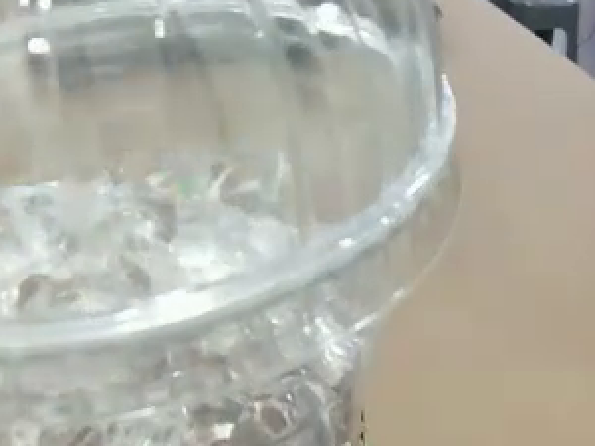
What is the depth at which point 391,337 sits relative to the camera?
35.5 centimetres

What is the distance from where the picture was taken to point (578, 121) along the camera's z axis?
21.23 inches

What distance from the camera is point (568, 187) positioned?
0.46 m

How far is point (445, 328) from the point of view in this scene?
1.174ft

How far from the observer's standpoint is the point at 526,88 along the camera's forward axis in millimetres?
587

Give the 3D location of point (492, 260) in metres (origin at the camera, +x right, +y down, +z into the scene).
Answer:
(0.112, 0.022, 0.402)

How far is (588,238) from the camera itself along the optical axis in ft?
1.37

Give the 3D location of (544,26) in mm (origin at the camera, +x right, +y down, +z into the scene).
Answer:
(849, -661, 2300)

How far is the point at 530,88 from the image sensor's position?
23.09 inches

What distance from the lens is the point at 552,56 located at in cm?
64.7

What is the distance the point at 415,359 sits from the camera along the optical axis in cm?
34.2
